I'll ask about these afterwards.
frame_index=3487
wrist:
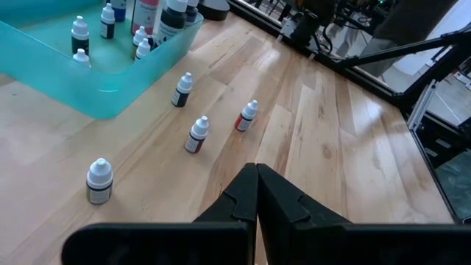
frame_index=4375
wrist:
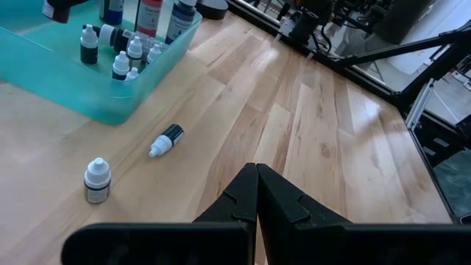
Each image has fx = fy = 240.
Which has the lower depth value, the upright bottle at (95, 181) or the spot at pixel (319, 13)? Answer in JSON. {"value": "upright bottle at (95, 181)"}
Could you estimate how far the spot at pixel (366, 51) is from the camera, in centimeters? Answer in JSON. {"value_cm": 70.0}
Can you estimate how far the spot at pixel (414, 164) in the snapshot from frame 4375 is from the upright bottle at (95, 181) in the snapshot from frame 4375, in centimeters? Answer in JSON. {"value_cm": 58.4}
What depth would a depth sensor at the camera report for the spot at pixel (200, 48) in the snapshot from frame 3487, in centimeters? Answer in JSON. {"value_cm": 47.0}
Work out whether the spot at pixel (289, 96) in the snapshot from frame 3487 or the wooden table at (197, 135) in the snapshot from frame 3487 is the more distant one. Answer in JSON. {"value": "spot at pixel (289, 96) in the snapshot from frame 3487"}
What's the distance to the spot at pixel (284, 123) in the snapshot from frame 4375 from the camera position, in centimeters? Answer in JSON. {"value_cm": 40.5}
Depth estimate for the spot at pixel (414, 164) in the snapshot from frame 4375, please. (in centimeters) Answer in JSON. {"value_cm": 50.5}
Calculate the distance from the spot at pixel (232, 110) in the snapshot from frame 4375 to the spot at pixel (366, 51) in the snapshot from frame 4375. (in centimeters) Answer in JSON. {"value_cm": 55.1}
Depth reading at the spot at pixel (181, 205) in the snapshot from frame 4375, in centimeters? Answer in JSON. {"value_cm": 22.9}
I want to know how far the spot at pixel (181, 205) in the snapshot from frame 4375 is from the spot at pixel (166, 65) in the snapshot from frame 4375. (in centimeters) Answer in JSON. {"value_cm": 19.8}
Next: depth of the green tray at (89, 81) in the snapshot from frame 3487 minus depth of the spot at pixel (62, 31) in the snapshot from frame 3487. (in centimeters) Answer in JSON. {"value_cm": -11.1}
